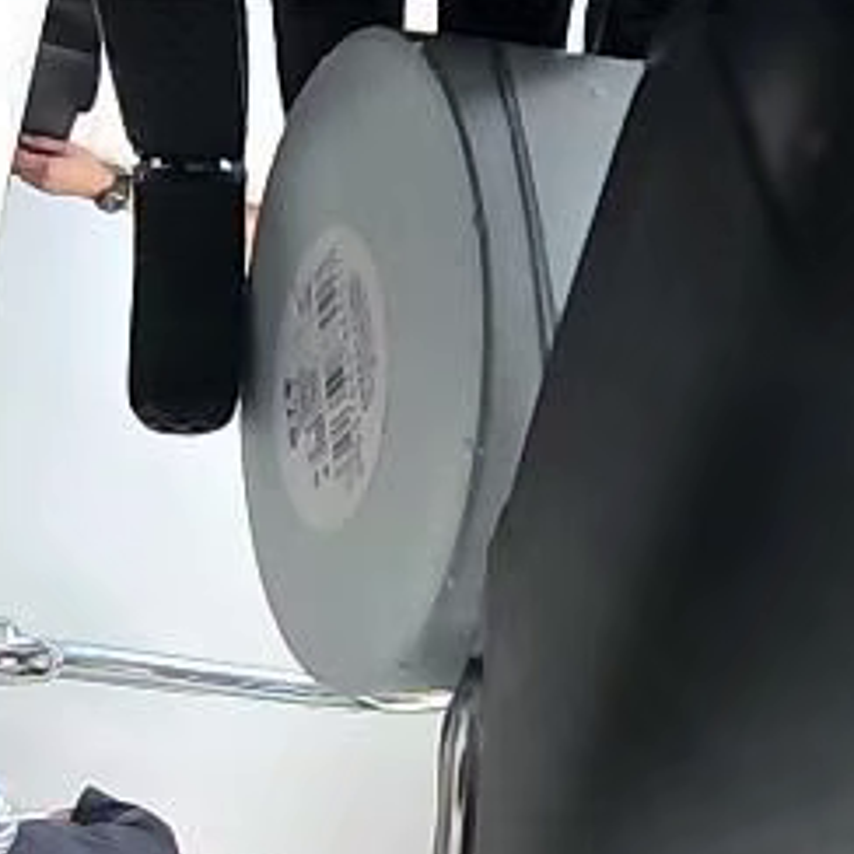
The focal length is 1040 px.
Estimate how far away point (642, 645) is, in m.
0.055
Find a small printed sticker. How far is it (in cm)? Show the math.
Position in the image: (337, 309)
Endpoints: (332, 229), (332, 530)
Apparent size = 530 - 229 = 301 px
Physical size ≈ 3.1 cm
Distance from the camera = focal length × physical size / apparent size = 1040 × 3.1 / 301 = 10.7 cm
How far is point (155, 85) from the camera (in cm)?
13.1
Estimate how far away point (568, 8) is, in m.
0.117
